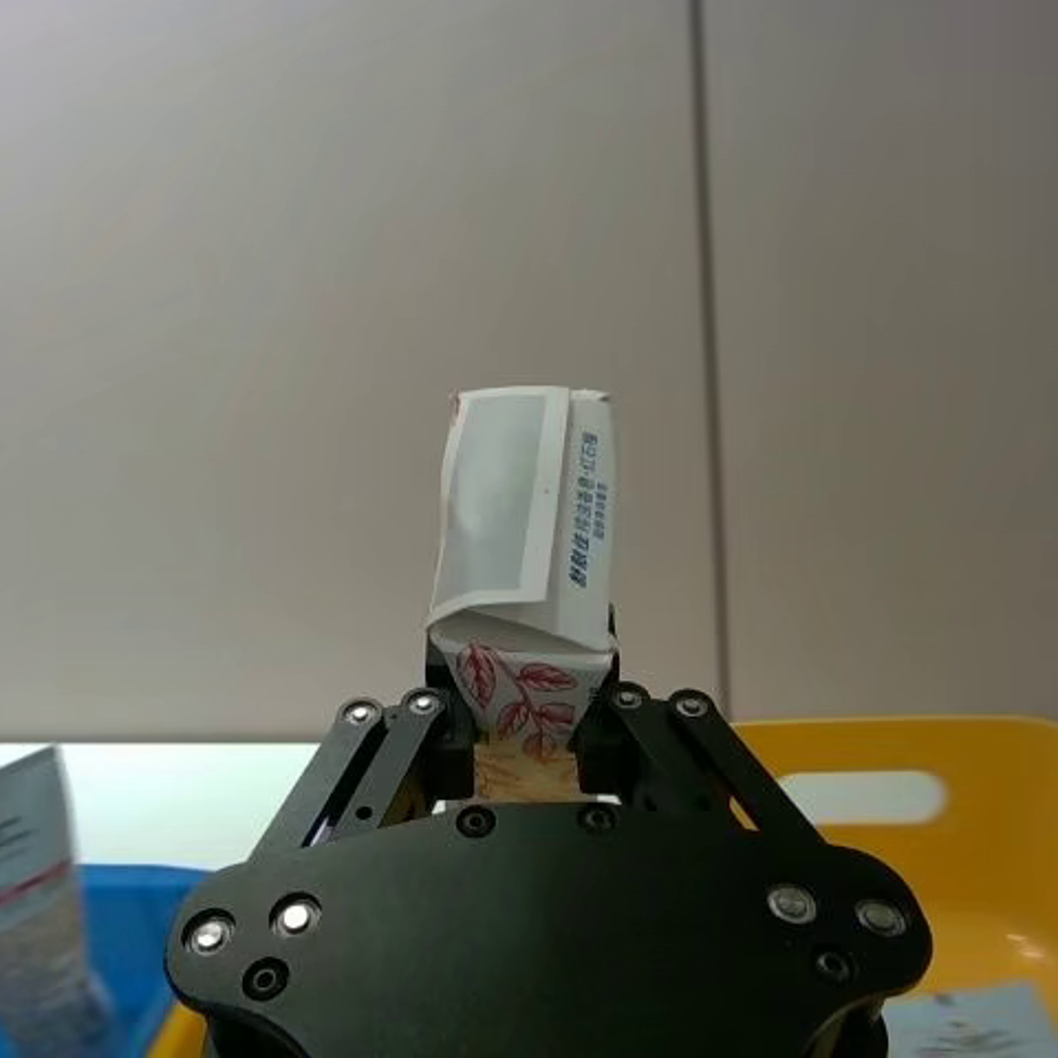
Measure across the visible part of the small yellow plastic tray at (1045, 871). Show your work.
Real span ≈ 12.7 cm
Edge pixels: (962, 719), (962, 988)
Apparent span = 988 - 719 = 269 px
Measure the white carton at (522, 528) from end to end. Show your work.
Real span ≈ 6.8 cm
Edge pixels: (522, 389), (522, 746)
Apparent span = 746 - 389 = 357 px
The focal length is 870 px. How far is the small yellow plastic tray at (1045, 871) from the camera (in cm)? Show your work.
Distance from the camera = focal length · real span / apparent span = 870 · 12.7 / 269 = 41.1 cm
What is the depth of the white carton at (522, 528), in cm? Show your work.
Distance from the camera = focal length · real span / apparent span = 870 · 6.8 / 357 = 16.6 cm
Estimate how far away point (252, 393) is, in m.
0.508
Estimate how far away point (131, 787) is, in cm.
59.2
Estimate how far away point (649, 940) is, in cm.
10.4
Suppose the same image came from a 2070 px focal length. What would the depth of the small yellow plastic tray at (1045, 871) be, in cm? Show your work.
Distance from the camera = focal length · real span / apparent span = 2070 · 12.7 / 269 = 97.7 cm
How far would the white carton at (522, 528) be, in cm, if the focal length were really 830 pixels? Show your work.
Distance from the camera = focal length · real span / apparent span = 830 · 6.8 / 357 = 15.8 cm
